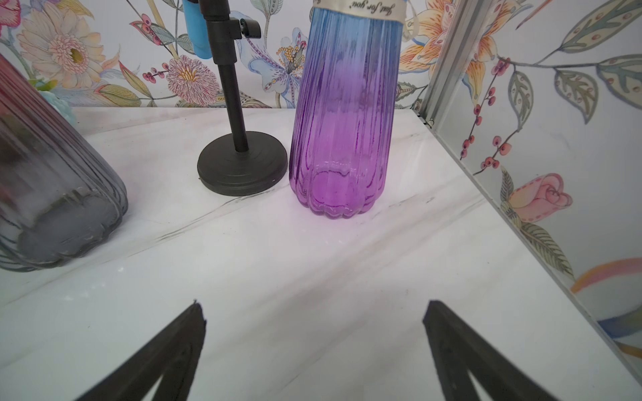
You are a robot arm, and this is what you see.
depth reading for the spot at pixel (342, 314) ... 173 millimeters.
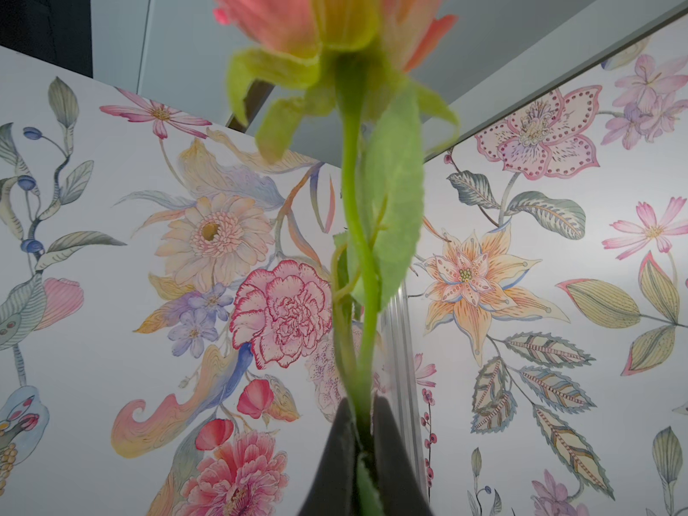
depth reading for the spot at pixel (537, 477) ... 369 millimeters.
